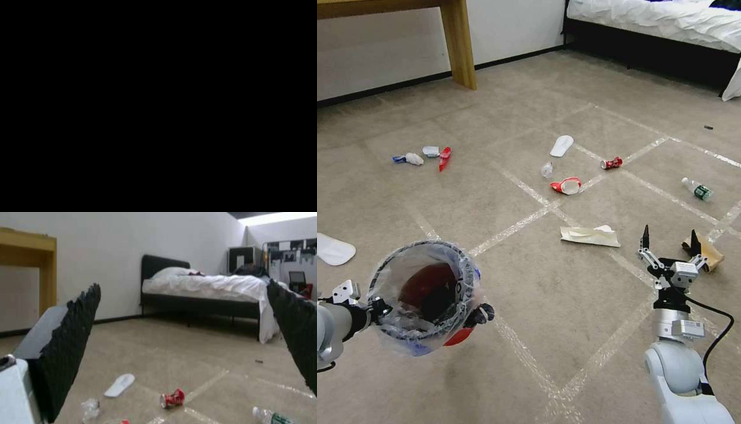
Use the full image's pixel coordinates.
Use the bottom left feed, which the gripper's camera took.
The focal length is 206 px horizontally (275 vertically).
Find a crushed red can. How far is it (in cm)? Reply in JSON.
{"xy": [172, 398], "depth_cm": 102.0}
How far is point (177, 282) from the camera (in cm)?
302.7
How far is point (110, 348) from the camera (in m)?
1.891
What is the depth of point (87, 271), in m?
2.734
